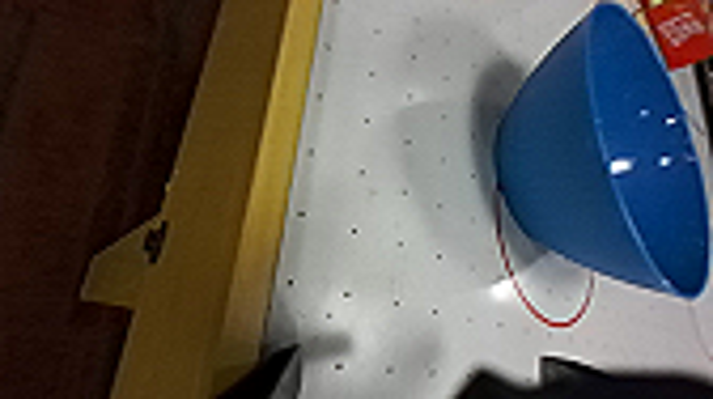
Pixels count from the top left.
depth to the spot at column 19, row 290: 27 in
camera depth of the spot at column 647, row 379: 3 in
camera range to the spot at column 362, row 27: 7 in
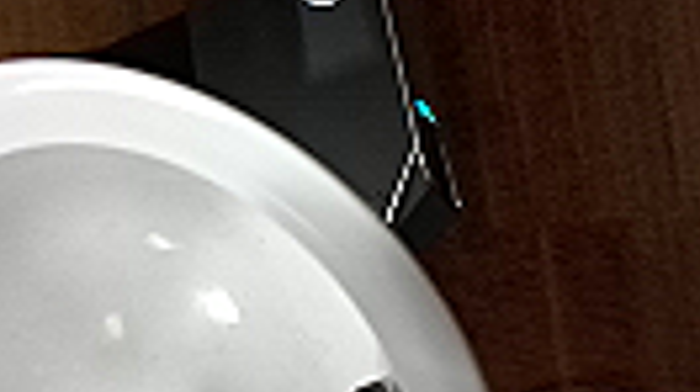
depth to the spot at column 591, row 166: 27 in
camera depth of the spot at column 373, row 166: 18 in
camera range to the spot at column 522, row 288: 28 in
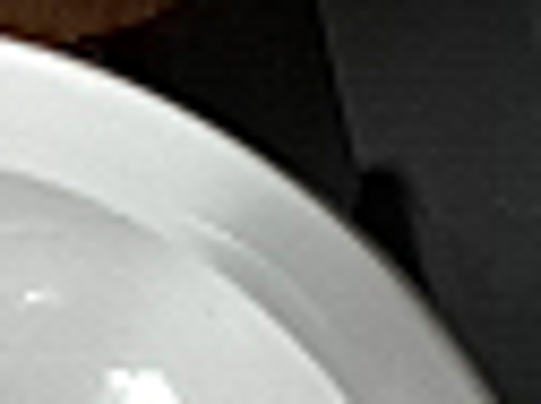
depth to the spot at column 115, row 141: 5 in
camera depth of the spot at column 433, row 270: 18 in
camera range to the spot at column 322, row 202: 5 in
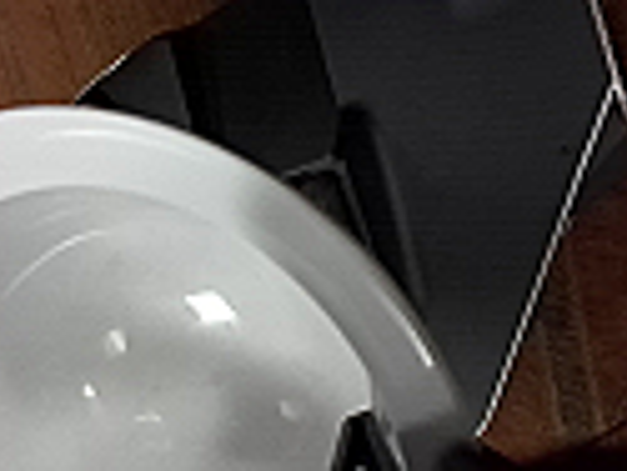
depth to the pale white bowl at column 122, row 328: 6 in
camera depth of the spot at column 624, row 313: 24 in
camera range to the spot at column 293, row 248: 4 in
